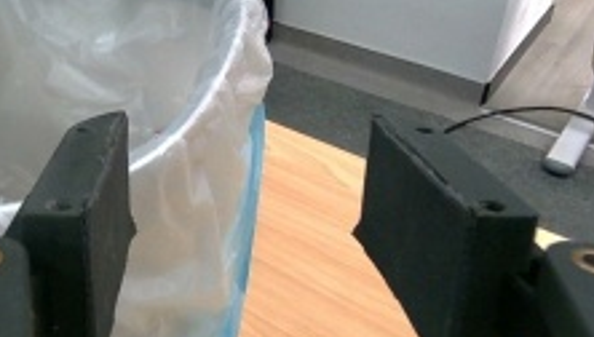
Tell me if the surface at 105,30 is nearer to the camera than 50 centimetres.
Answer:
yes
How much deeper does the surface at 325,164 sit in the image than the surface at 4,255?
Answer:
49.0 centimetres
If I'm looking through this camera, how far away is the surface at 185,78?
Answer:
27.9 centimetres
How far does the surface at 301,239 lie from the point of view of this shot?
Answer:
47.2 centimetres
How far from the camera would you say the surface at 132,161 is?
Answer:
15.1 centimetres
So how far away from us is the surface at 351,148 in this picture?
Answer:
166.5 centimetres
